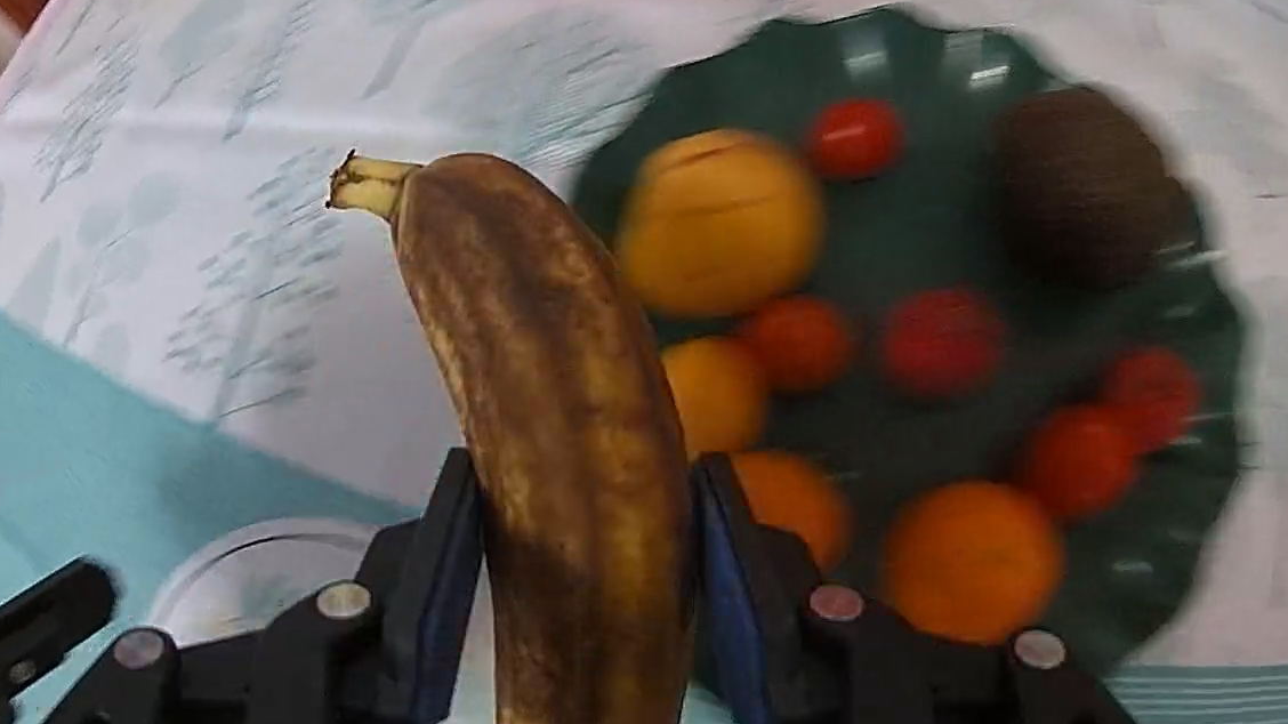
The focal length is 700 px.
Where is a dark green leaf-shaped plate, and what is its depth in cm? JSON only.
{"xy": [911, 230], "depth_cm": 21.5}
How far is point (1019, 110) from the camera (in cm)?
18.4
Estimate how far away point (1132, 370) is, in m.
0.16
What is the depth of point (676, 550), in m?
0.10
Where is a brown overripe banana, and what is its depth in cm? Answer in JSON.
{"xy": [542, 348], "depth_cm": 10.8}
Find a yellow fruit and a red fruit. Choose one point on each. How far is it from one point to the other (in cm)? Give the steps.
Yellow fruit: pixel (721, 230), depth ≈ 18.2 cm
Red fruit: pixel (942, 338), depth ≈ 17.5 cm
Difference across the image ≈ 6.9 cm
Depth difference = 18.2 - 17.5 = 0.7 cm
Straight-line distance = √(difference across the image² + depth difference²) = √(6.9² + 0.7²) = 6.9 cm
